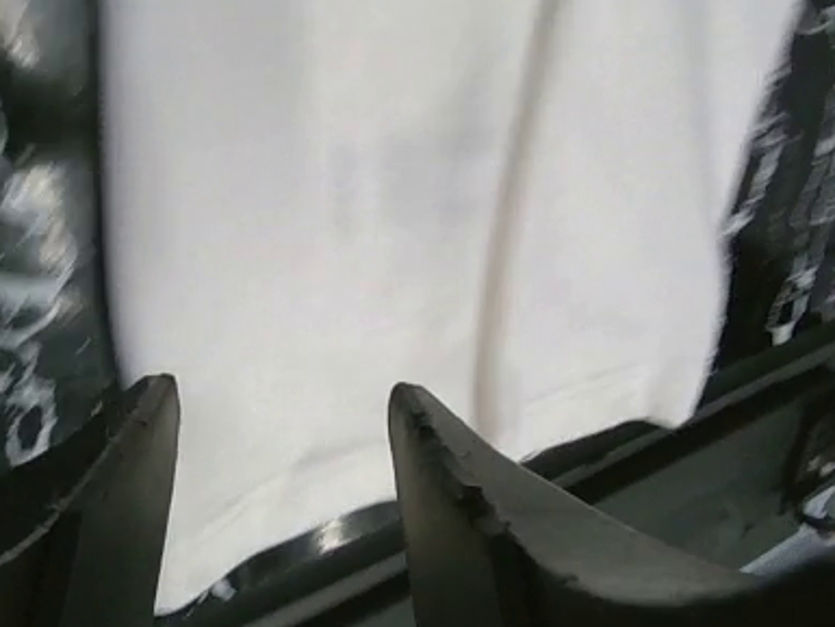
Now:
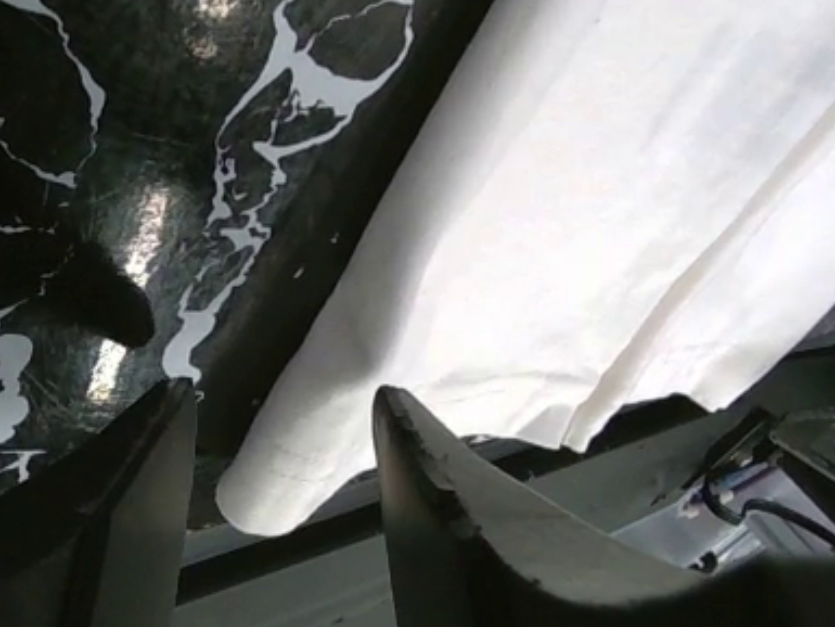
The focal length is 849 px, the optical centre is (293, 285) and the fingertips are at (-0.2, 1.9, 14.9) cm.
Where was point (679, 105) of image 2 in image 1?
[354, 206]
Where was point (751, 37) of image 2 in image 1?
[380, 141]
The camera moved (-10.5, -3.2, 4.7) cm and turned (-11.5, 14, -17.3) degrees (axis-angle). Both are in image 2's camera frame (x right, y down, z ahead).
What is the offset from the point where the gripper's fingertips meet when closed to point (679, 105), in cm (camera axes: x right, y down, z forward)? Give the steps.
Same point in image 1: (354, 206)
Lens distortion: small
Corrected for the turn = (354, 206) rotated by (11.5, -14, 17.3) degrees = (194, 20)
Parallax in x = 194 - 679 = -485 px
Pixels from centre = 194 - 293 = -99 px
Depth = (focal length * move right - pixels from centre * move ahead) / parallax = (849 * (-10.5) - (-99) * 4.7) / (-485) = (-8914.5 - (-465.3)) / (-485) = -8449.2 / (-485) = 17.4 cm
Right of the camera = (x - centre x) * depth / focal length = (679 - 293) * 17.4 / 849 = 7.9 cm
Down from the camera = (y - centre y) * depth / focal length = (105 - 285) * 17.4 / 849 = -3.7 cm
Offset = (right, down, depth) - fingertips = (7.9, -3.7, 17.4) - (-0.2, 1.9, 14.9) = (8.1, -5.6, 2.5) cm
Between the fingers? no
